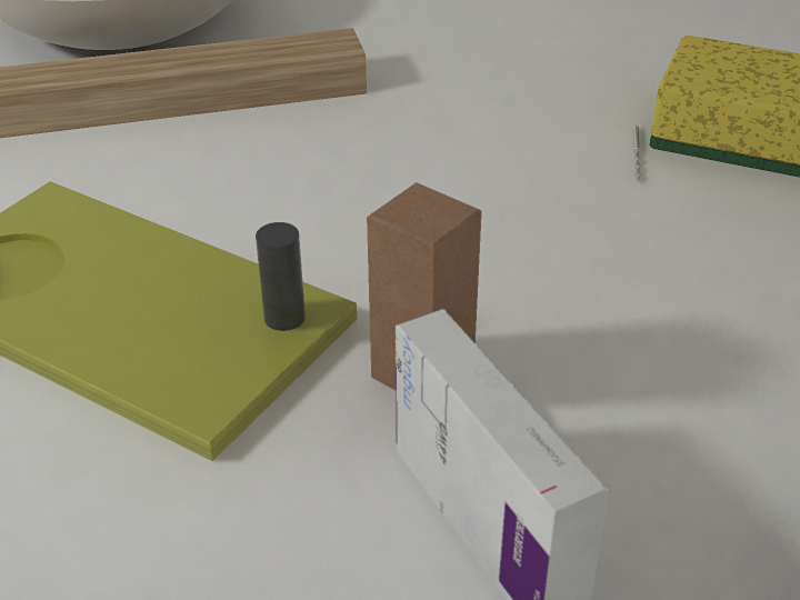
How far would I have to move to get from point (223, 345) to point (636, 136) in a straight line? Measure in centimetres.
26
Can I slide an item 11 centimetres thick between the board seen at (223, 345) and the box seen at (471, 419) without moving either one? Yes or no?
No.
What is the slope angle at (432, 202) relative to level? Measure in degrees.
0
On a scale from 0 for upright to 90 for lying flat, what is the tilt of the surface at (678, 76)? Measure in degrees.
90
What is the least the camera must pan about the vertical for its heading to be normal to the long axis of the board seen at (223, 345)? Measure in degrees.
32
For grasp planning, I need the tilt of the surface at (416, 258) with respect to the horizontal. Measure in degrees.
90
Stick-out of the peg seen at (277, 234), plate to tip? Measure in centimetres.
4
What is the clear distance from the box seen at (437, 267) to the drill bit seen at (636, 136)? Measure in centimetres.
16
